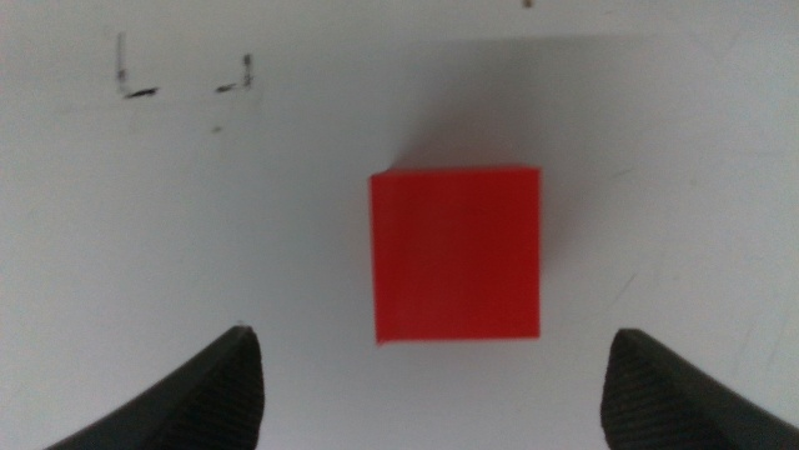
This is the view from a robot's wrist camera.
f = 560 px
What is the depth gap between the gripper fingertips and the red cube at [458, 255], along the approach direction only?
around 5.3 cm

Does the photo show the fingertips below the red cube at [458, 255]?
yes

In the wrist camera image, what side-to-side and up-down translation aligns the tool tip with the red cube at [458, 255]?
right by 1.2 cm / up by 0.6 cm

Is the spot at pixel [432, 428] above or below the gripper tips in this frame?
below

